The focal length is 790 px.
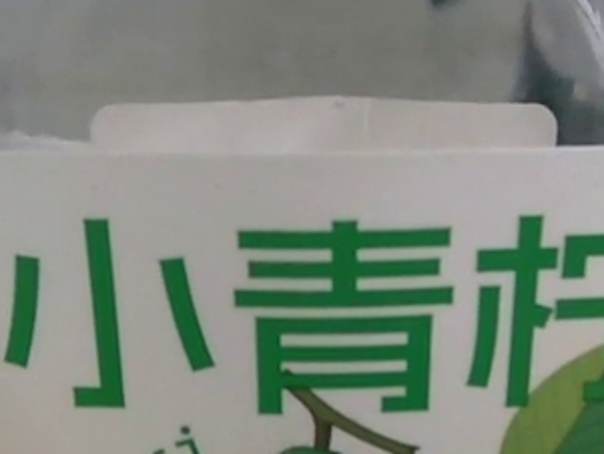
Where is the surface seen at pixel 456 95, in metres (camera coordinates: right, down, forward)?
(0.010, -0.008, 0.051)

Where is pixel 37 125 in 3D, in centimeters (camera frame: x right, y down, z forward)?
(-1.7, -0.7, 5.1)

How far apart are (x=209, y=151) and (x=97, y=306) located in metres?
0.013

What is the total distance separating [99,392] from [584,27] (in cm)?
4.1

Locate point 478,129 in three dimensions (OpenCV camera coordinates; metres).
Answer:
(0.011, -0.006, 0.051)

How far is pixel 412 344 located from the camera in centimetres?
5.4

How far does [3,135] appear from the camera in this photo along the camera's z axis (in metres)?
0.051

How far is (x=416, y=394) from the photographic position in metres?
0.055

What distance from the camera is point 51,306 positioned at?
0.053 m

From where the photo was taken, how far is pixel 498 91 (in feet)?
0.166

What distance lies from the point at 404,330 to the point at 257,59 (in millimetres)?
20

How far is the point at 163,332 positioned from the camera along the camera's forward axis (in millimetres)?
53

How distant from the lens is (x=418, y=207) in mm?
51

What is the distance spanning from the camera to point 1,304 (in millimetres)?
53

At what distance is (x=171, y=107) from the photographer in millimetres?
50
